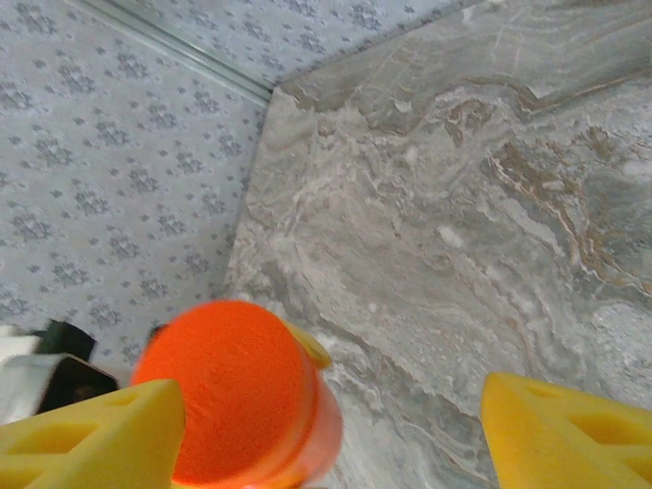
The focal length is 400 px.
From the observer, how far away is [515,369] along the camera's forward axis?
305 mm

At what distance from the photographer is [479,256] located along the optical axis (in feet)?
1.15

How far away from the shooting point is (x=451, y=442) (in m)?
0.33

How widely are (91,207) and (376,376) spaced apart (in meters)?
0.52

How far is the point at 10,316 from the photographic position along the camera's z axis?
0.57 metres

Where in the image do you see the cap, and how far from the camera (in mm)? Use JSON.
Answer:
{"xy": [229, 387], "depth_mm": 107}

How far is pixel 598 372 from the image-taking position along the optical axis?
0.26 meters

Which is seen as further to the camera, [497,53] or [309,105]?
[309,105]

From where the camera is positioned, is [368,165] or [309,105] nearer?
[368,165]

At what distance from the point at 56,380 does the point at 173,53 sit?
2.201ft

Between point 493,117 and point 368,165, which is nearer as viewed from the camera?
point 493,117

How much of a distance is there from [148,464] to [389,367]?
0.34 m

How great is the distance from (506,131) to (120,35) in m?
0.61

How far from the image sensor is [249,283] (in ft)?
2.10

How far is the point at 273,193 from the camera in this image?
646mm

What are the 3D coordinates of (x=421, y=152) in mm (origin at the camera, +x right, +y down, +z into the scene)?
(101, -100, 429)

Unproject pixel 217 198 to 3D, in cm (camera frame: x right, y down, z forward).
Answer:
(-20.8, -8.8, 75.1)

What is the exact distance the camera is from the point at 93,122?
61.5 centimetres
